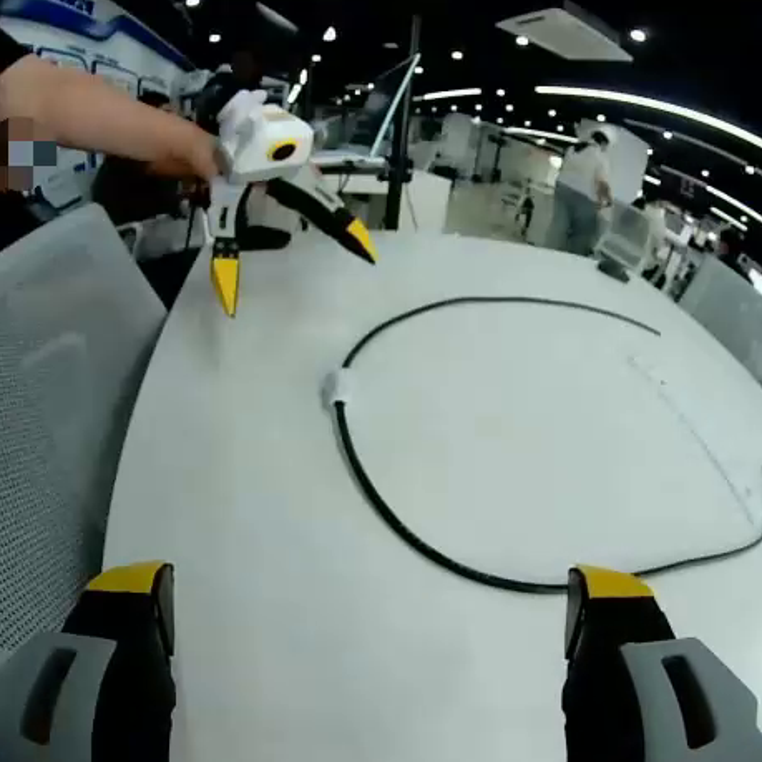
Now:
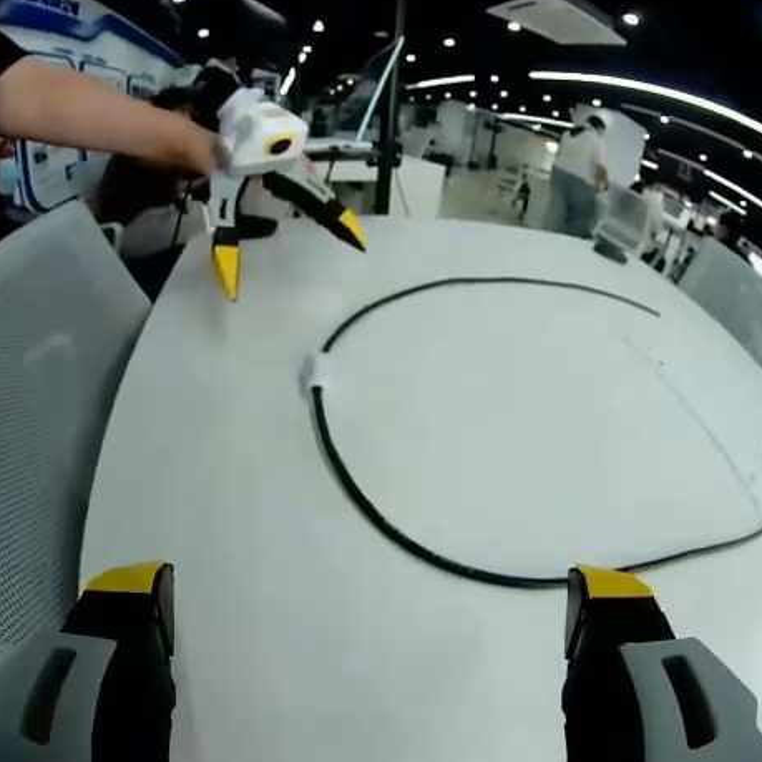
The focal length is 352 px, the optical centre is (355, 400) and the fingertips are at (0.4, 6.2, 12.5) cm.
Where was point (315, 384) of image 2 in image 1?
[337, 399]
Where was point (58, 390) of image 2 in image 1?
[75, 394]
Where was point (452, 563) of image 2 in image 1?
[469, 570]
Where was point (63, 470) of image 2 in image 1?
[81, 476]
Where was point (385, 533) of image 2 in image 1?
[409, 543]
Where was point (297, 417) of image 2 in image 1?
[320, 431]
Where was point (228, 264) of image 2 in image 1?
[227, 277]
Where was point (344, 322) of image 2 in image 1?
[362, 339]
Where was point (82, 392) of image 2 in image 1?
[98, 396]
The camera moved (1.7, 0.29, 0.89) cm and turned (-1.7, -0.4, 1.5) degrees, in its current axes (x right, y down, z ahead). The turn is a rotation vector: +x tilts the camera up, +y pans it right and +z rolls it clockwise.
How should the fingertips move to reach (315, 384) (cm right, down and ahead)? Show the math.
In image 1: (337, 399)
Lens distortion: small
Corrected for the turn = (337, 399) rotated by (1.7, 0.4, -1.5) degrees = (339, 389)
Parallax in x = 339 - 315 = 24 px
Pixels from centre = 339 - 355 = -16 px
Depth = (focal length * move right - pixels from centre * move ahead) / parallax = (352 * 1.7 - (-16) * 0.89) / 24 = (598.4 - (-14.24)) / 24 = 612.64 / 24 = 25.5 cm
Right of the camera = (x - centre x) * depth / focal length = (315 - 355) * 25.5 / 352 = -2.9 cm
Down from the camera = (y - centre y) * depth / focal length = (384 - 400) * 25.5 / 352 = -1.2 cm
Offset = (right, down, depth) - fingertips = (-2.9, -1.2, 25.5) - (0.4, 6.2, 12.5) = (-3.3, -7.4, 13.0) cm
If I closed now, would that point be between the fingertips? no
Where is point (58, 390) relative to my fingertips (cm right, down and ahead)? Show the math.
In image 1: (75, 394)
Lens distortion: too large to triangulate
Depth by eye: about 20.6 cm
Right of the camera: about -23.6 cm
Down from the camera: about -0.8 cm
Offset = (right, down, depth) - fingertips = (-23.6, -0.8, 20.6) - (0.4, 6.2, 12.5) = (-24.0, -7.0, 8.1) cm
If I closed now, would that point be between the fingertips? no
